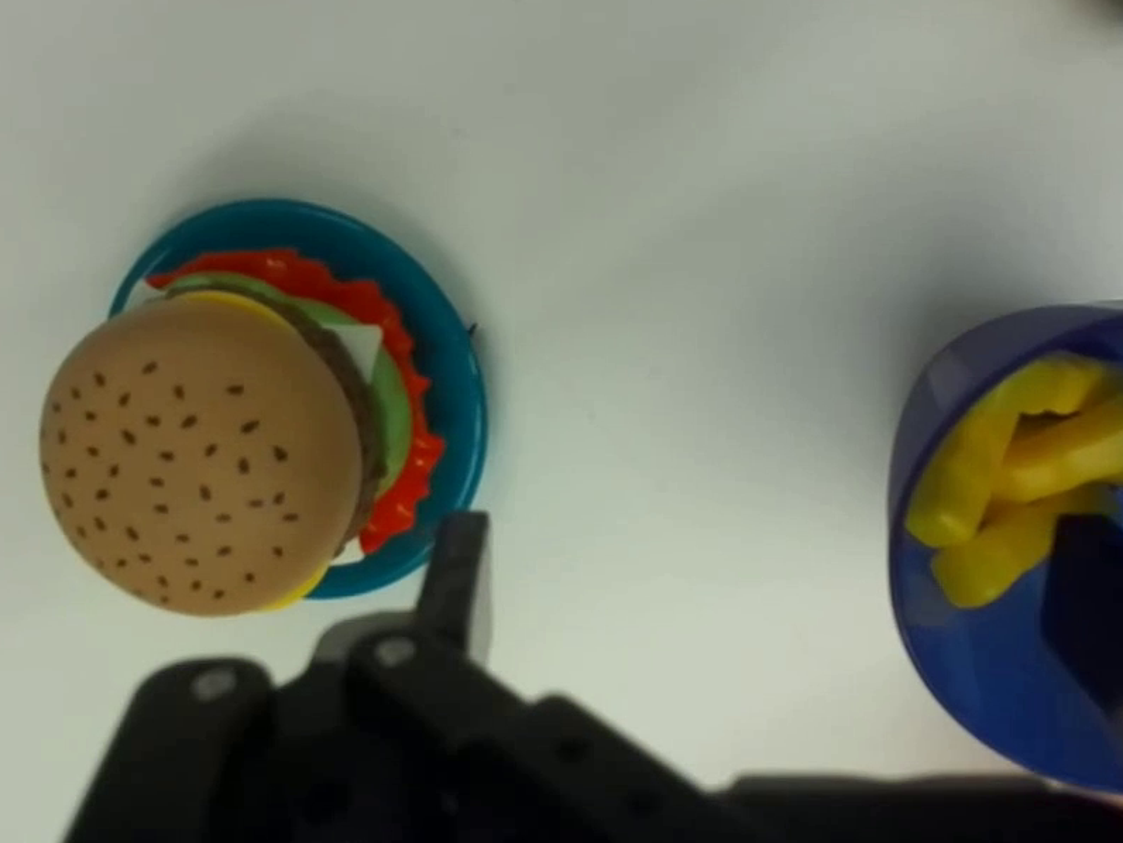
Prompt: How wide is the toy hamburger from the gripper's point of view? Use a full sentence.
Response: In reality, the toy hamburger is 80 millimetres wide.

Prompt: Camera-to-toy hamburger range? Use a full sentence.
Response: The estimated depth of the toy hamburger from the camera is 192 millimetres.

